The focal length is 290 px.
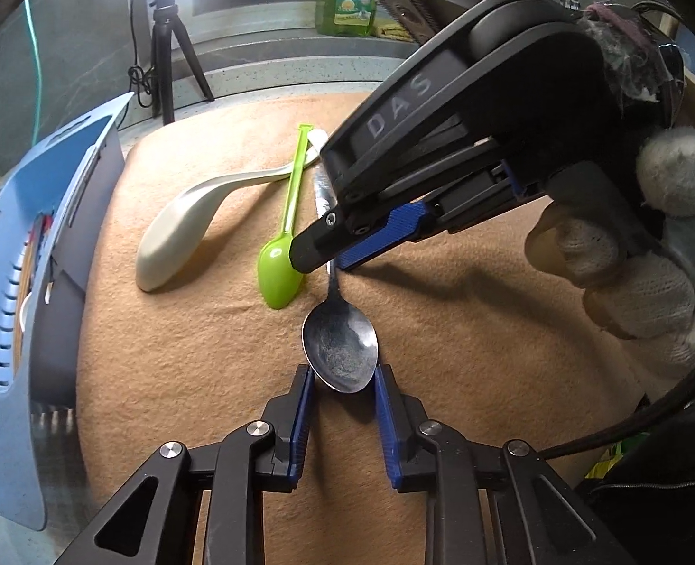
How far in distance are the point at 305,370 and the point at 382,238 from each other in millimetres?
73

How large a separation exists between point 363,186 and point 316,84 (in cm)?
43.8

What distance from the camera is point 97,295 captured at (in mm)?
129

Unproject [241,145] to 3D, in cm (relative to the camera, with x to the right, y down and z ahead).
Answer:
(-8.9, -11.7, 21.6)

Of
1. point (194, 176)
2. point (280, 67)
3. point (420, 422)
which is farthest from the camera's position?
point (280, 67)

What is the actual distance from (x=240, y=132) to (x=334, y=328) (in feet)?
0.677

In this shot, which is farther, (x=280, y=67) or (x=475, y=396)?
(x=280, y=67)

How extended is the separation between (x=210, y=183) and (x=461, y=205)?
0.137 metres

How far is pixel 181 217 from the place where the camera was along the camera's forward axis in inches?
5.38

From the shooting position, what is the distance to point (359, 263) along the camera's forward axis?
15.6 centimetres

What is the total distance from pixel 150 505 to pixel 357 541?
0.087 meters

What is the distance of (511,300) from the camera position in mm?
159

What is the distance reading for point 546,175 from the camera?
0.252ft

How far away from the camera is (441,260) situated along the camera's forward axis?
0.557 ft

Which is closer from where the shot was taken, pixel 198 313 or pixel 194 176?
pixel 198 313

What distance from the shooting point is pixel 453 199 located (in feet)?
0.444

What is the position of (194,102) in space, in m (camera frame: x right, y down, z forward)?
(-0.239, -0.288, 0.350)

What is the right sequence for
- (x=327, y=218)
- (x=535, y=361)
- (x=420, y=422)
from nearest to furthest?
(x=420, y=422) < (x=327, y=218) < (x=535, y=361)

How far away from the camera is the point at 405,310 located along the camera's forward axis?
0.489 ft

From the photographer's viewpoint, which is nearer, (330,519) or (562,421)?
(330,519)

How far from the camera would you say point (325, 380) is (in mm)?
117

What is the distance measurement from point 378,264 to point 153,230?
13.1 centimetres

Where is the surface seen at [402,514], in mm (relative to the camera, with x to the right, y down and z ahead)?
(24, 100, 95)
